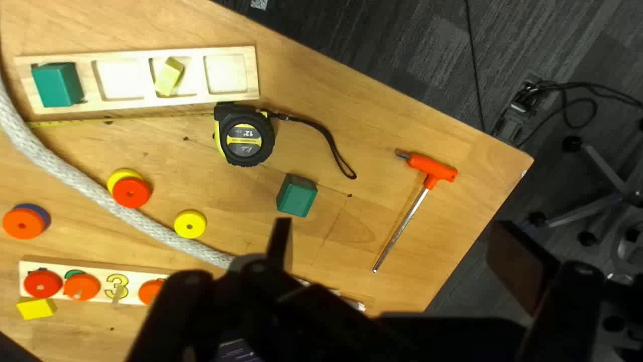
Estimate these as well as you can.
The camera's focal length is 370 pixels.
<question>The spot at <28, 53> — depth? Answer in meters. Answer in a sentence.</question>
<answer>The spot at <28, 53> has a depth from the camera of 0.34 m.</answer>
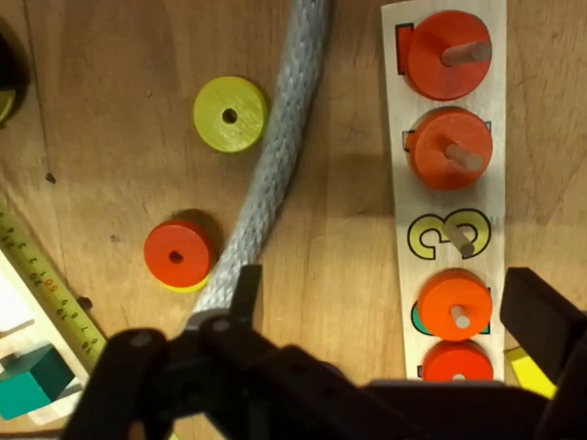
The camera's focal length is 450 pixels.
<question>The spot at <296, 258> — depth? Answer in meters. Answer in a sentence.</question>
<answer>The spot at <296, 258> has a depth from the camera of 0.25 m.</answer>
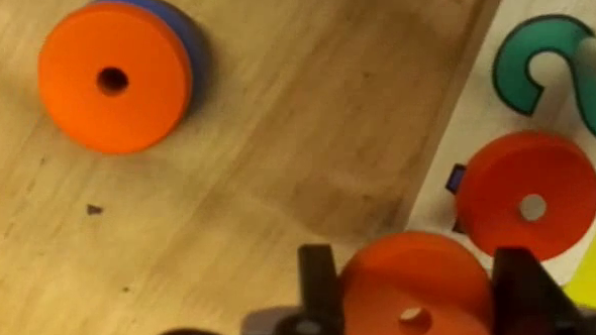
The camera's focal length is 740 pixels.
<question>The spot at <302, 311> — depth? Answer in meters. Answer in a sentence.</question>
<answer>The spot at <302, 311> has a depth from the camera of 0.13 m.</answer>
